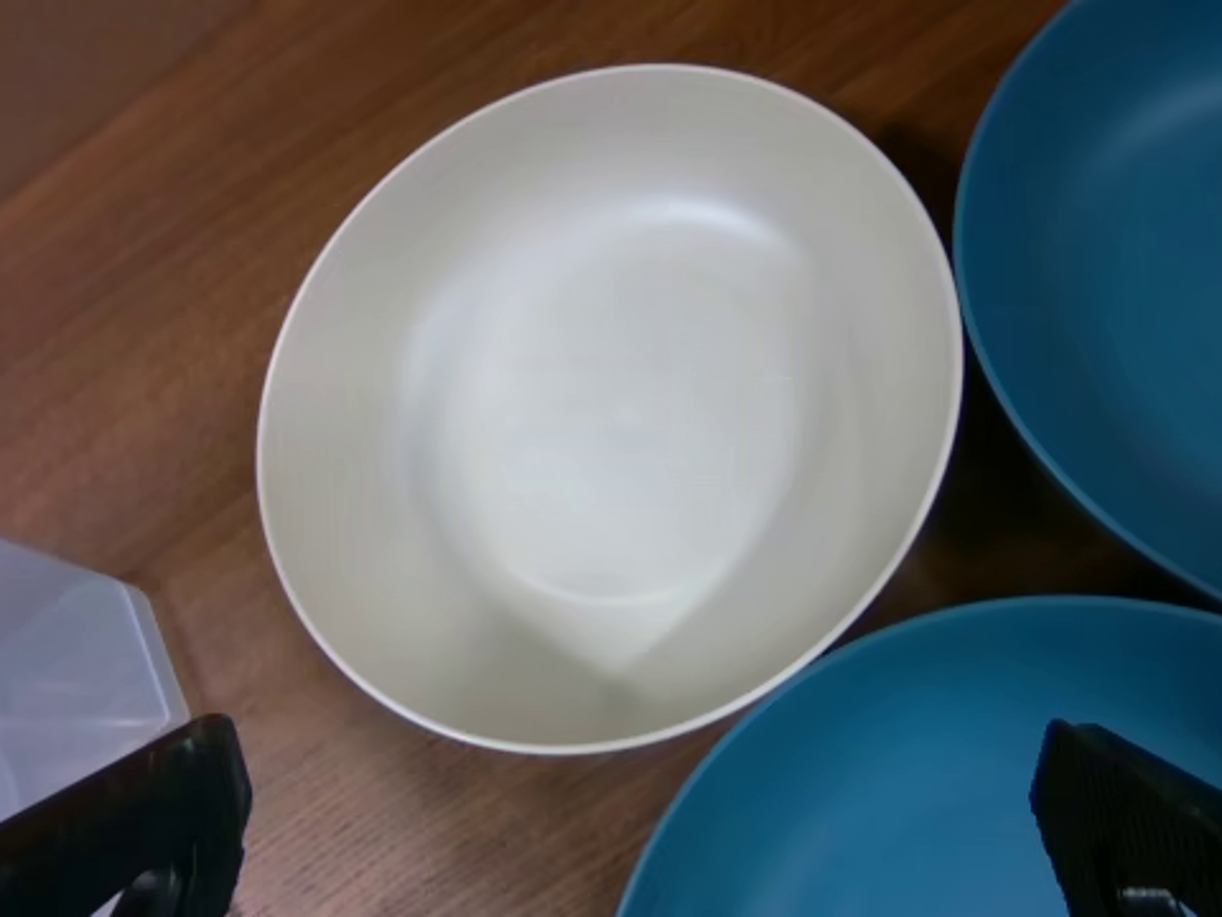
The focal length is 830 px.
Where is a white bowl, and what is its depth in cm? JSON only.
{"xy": [614, 373], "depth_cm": 27.7}
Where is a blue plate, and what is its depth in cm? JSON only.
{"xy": [1220, 227], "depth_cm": 24.1}
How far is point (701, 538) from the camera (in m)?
0.250
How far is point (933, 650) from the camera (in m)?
0.186
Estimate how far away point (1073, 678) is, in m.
0.192
